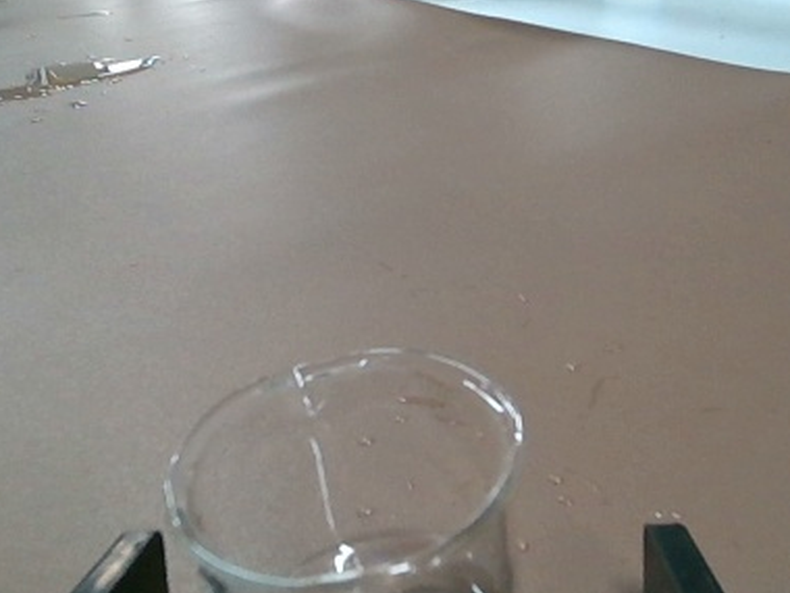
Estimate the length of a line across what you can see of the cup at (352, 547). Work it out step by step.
Real size ≈ 6.5 cm
Edge pixels: (194, 554), (506, 542)
Apparent size = √((506 − 194)² + (554 − 542)²) = 312 px
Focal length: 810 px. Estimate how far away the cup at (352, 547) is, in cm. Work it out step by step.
Distance from the camera = focal length × real size / apparent size = 810 × 6.5 / 312 = 16.9 cm
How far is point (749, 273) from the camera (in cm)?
25.9
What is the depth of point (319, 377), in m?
0.229
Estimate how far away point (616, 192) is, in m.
0.324
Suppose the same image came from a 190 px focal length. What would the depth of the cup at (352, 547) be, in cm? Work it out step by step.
Distance from the camera = focal length × real size / apparent size = 190 × 6.5 / 312 = 4.0 cm
